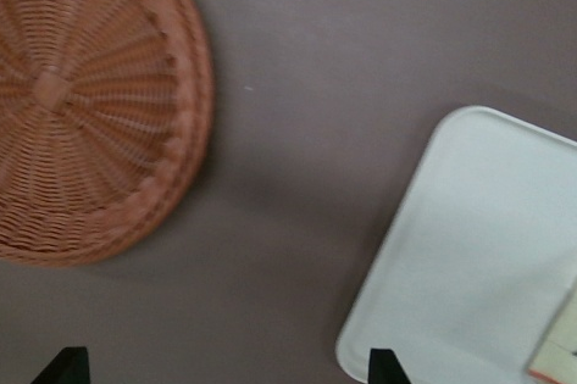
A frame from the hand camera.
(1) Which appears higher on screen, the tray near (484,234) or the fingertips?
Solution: The tray near (484,234).
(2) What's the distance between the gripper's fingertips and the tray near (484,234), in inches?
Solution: 12.2 in.
